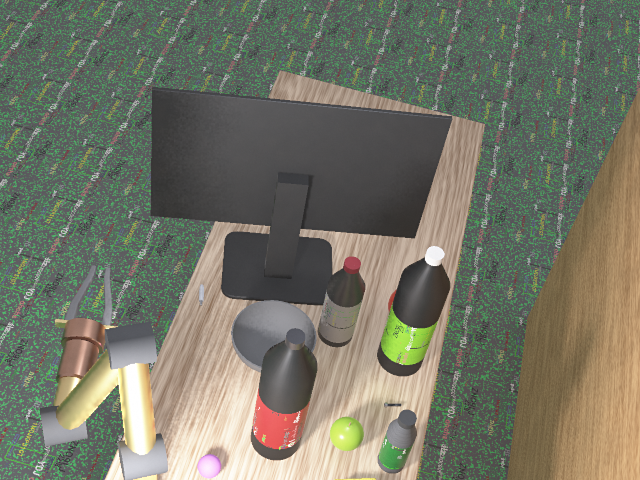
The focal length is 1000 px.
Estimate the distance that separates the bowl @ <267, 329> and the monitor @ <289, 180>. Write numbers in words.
One foot.
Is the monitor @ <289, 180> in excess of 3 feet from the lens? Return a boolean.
True
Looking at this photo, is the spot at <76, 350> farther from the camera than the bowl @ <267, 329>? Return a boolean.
False
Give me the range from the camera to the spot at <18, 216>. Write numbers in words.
Nine feet.
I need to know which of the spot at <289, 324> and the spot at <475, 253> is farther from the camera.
The spot at <475, 253>.
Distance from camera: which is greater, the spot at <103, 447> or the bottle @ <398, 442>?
The spot at <103, 447>.
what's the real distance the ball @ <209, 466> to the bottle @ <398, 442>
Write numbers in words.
One foot.
